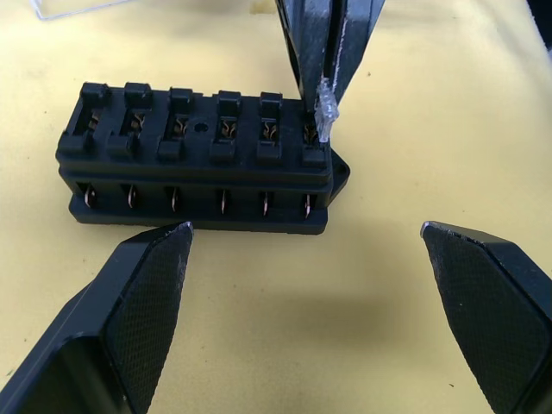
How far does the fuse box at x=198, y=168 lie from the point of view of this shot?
About 10.7 cm

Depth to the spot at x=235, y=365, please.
About 10.3 cm

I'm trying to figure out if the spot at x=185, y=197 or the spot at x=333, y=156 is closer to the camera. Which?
The spot at x=185, y=197

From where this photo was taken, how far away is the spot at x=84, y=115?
About 11.5 cm

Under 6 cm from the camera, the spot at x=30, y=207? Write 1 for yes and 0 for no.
0

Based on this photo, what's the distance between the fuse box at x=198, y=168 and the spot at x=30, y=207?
About 7.0 cm

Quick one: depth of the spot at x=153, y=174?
About 10.9 cm

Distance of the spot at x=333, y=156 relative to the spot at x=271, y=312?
About 6.7 cm

